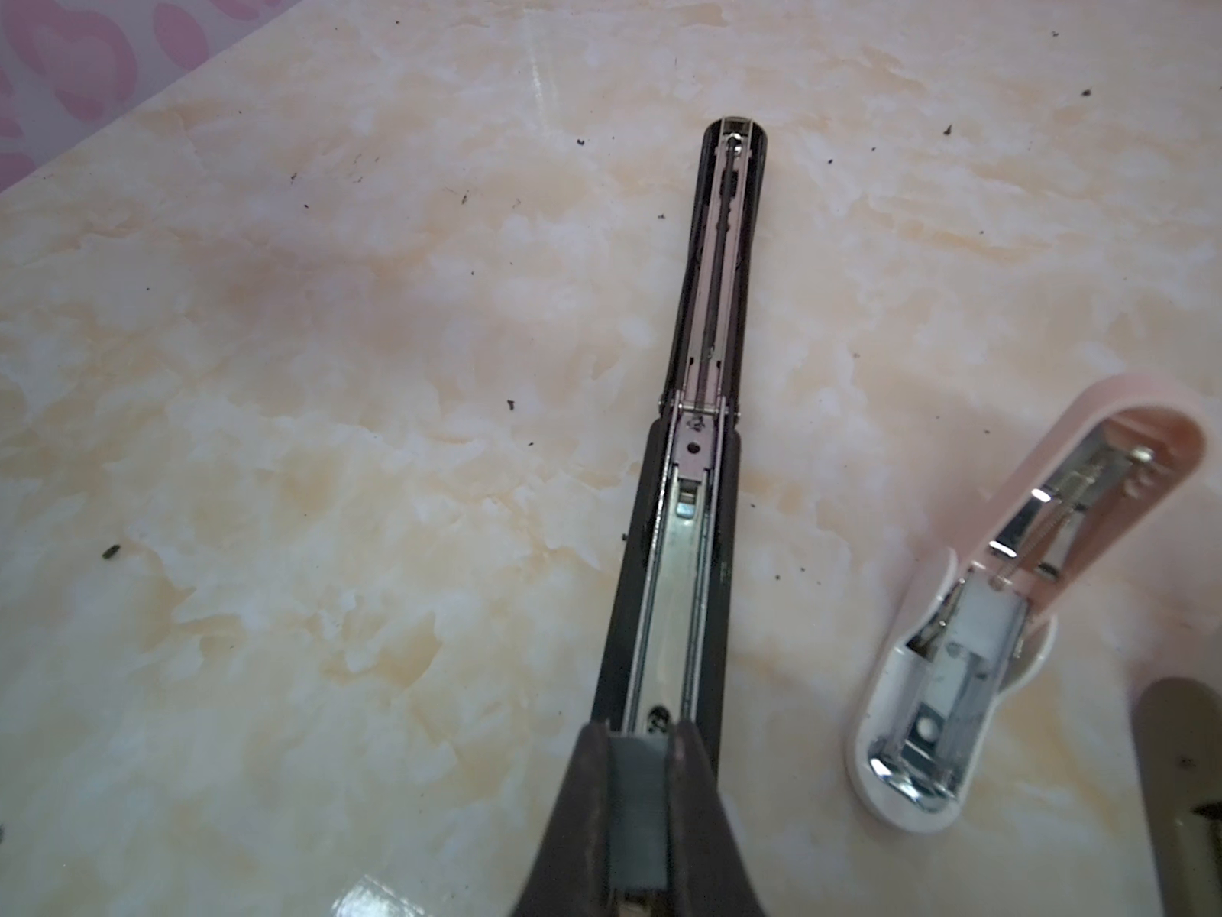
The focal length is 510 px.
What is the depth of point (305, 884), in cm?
13.0
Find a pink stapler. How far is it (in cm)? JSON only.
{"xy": [970, 638], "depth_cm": 13.2}
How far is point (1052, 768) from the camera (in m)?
0.134
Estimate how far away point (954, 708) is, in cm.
12.8
